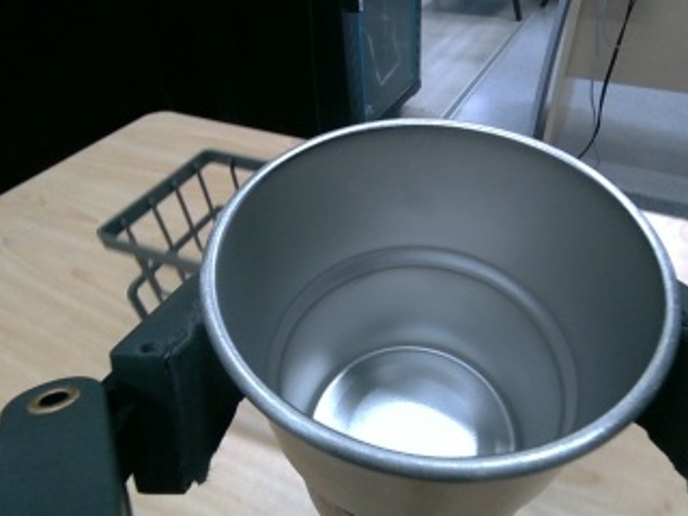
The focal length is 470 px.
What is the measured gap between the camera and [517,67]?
2259mm

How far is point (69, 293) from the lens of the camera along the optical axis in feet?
1.21

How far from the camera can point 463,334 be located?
0.12 m

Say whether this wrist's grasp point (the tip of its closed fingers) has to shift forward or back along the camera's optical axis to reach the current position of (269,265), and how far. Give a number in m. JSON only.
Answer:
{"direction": "back", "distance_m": 0.018}

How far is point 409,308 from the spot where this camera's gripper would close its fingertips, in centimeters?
1.7

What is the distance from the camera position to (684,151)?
1.61 meters

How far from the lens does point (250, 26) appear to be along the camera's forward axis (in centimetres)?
131.2

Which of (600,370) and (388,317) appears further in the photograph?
(388,317)

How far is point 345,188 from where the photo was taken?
0.328 feet

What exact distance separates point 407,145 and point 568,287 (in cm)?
4.5

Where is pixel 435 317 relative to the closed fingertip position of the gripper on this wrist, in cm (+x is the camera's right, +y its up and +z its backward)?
(0.6, -1.0, -1.6)

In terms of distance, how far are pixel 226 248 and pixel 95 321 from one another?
0.31m

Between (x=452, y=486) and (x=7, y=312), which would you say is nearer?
(x=452, y=486)

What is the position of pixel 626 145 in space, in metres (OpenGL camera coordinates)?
(1.073, 0.429, -1.675)

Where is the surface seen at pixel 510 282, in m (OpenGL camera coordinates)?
(0.040, -0.006, -0.109)

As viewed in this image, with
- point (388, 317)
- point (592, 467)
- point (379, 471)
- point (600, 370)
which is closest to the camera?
point (379, 471)

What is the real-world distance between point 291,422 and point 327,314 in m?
0.06

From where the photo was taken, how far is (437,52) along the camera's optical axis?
2492 millimetres

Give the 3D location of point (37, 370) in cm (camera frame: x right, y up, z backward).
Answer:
(-19.5, -7.3, -31.7)

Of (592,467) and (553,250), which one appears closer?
(553,250)

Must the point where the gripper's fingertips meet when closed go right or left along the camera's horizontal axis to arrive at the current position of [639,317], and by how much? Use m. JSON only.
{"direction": "right", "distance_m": 0.030}

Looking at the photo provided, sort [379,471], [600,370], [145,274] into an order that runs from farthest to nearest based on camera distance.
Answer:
[145,274], [600,370], [379,471]

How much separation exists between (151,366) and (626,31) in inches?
61.98

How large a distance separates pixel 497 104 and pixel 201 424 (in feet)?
7.00

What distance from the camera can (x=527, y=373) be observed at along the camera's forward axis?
10.8 centimetres

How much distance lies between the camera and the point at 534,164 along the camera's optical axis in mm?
91

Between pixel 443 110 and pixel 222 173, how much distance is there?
5.504 feet
